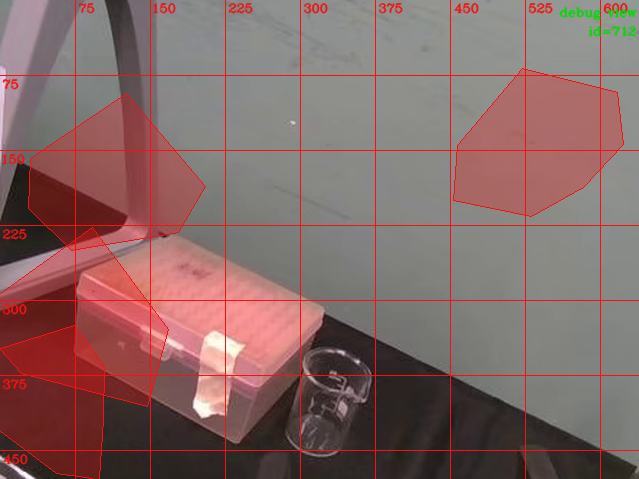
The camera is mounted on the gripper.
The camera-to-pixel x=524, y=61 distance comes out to 593mm.
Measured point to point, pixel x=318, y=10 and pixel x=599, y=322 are 488mm apart.
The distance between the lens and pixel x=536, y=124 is 605mm.
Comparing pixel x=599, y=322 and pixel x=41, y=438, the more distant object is pixel x=599, y=322.
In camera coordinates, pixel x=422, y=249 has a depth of 695mm.
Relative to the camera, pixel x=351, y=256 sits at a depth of 737mm.
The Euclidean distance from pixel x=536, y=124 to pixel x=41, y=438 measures 540mm.
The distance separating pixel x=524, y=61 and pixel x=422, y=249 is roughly 244mm.
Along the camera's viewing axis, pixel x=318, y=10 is 667mm out.
